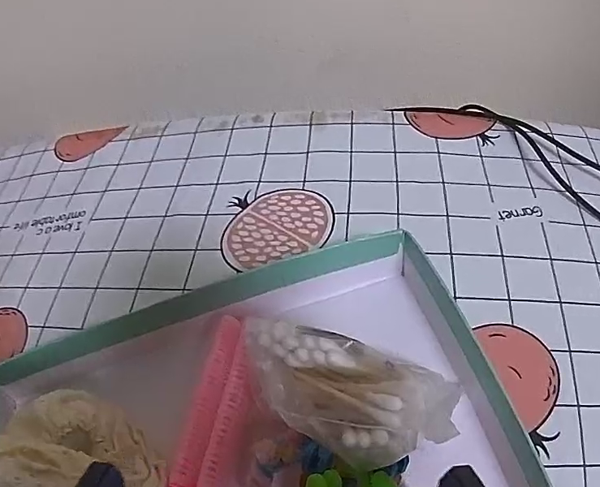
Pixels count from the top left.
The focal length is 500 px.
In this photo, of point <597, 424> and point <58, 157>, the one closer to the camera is point <597, 424>.
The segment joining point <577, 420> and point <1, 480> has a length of 238 millimetres.
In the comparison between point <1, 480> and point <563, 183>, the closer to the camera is point <1, 480>.
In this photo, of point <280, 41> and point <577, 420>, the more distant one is point <280, 41>.
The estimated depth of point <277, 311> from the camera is 248 millimetres.
